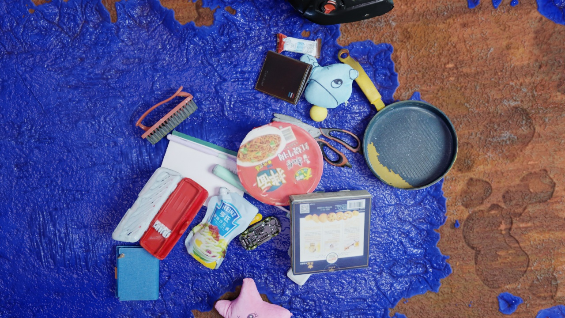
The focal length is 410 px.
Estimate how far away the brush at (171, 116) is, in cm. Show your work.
Opposite edges: (141, 137), (192, 95)
Actual size across the view ≈ 15.2 cm
Size in pixels = sqrt((192 - 141)^2 + (137 - 95)^2) = 66 px
Distance = focal length * actual size / size in pixels = 410 * 15.2 / 66 = 94.4 cm
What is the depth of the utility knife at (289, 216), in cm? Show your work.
Opposite edges: (322, 190), (288, 255)
Actual size across the view ≈ 17.5 cm
Size in pixels = sqrt((322 - 288)^2 + (255 - 190)^2) = 73 px
Distance = focal length * actual size / size in pixels = 410 * 17.5 / 73 = 98.3 cm
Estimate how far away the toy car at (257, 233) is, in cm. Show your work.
Opposite edges: (241, 244), (279, 221)
Actual size across the view ≈ 10.6 cm
Size in pixels = sqrt((279 - 241)^2 + (244 - 221)^2) = 44 px
Distance = focal length * actual size / size in pixels = 410 * 10.6 / 44 = 98.8 cm
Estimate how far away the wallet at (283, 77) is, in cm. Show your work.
Opposite edges: (261, 69), (305, 85)
Actual size across the view ≈ 10.7 cm
Size in pixels = sqrt((305 - 261)^2 + (85 - 69)^2) = 47 px
Distance = focal length * actual size / size in pixels = 410 * 10.7 / 47 = 93.3 cm
